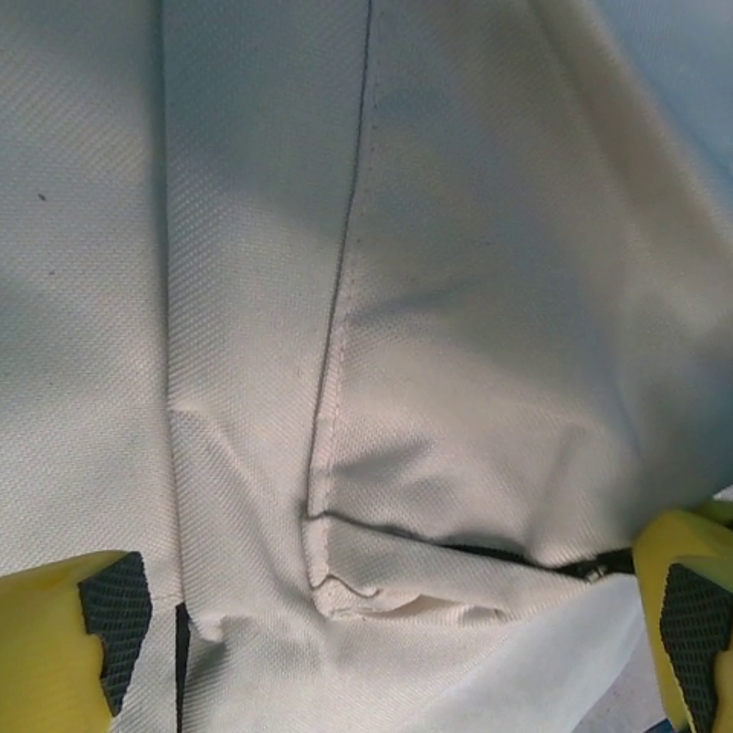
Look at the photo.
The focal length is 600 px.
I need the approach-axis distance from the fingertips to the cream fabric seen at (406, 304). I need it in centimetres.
5.1 centimetres.
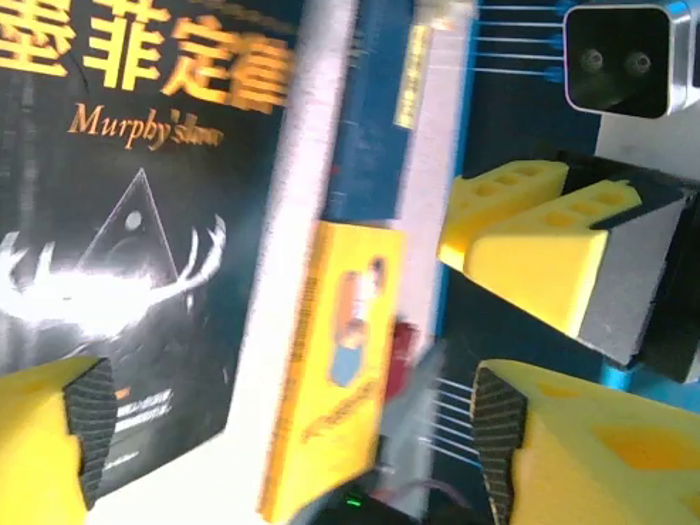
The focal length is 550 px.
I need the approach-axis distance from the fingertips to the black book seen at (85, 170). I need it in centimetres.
7.7 centimetres.
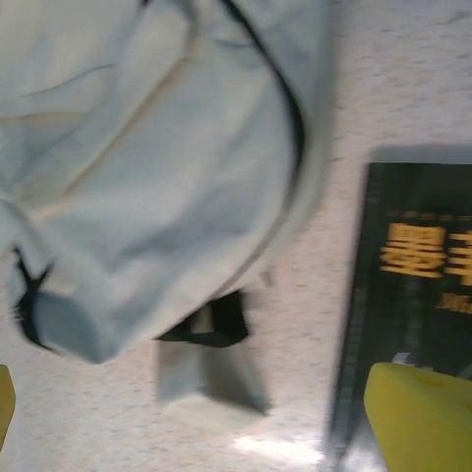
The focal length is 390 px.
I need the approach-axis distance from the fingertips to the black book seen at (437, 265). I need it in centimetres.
10.5 centimetres.
